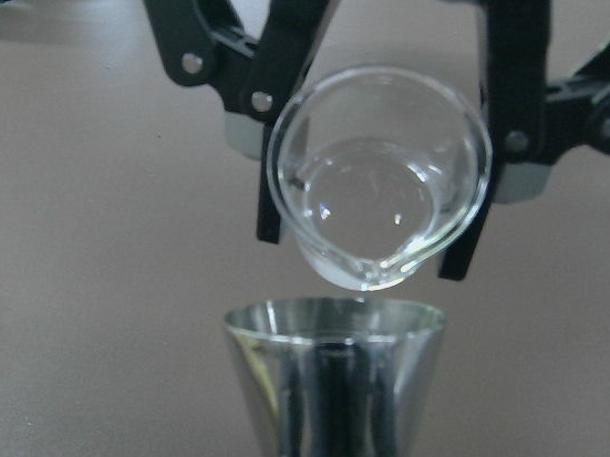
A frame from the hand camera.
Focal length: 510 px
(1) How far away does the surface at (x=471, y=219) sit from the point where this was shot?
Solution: ~13.0 cm
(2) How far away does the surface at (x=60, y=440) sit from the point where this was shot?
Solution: ~27.3 cm
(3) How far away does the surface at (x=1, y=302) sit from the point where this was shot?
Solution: ~34.0 cm
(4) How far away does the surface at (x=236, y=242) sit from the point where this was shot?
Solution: ~38.7 cm
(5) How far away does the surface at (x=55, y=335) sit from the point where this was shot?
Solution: ~32.2 cm
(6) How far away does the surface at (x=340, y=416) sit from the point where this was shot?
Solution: ~9.3 cm
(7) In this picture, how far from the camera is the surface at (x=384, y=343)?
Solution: ~9.1 cm
